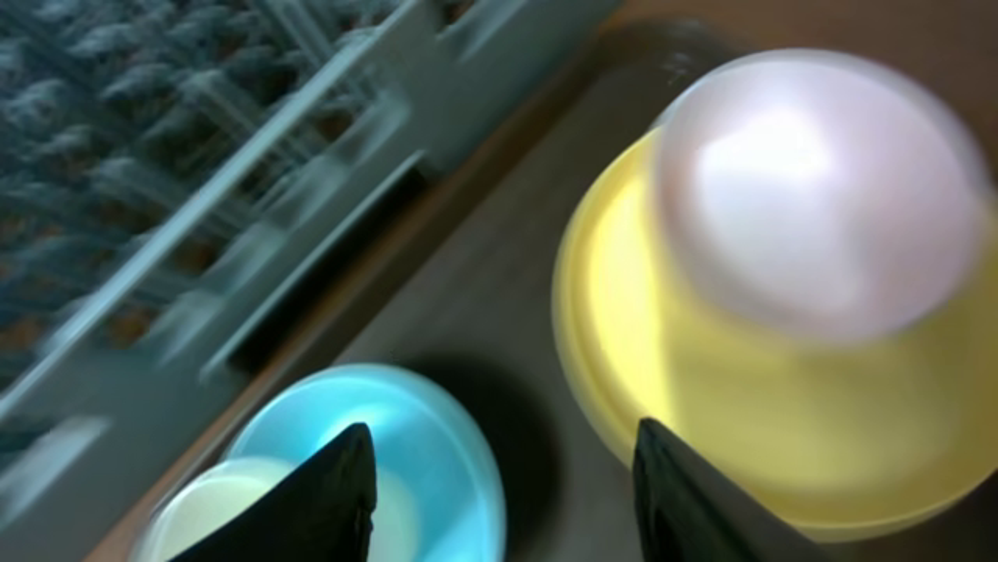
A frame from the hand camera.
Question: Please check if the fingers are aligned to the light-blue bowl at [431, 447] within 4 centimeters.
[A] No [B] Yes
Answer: A

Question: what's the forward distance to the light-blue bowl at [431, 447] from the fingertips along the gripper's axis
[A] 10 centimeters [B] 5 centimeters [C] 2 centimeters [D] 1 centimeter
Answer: A

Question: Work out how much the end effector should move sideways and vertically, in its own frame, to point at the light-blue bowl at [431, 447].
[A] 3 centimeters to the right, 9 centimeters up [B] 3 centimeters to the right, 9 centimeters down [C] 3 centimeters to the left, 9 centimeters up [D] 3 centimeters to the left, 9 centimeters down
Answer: D

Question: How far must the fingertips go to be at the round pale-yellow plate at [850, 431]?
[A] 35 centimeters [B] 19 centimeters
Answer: B

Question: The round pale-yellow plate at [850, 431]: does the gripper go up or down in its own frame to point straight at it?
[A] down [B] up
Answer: A

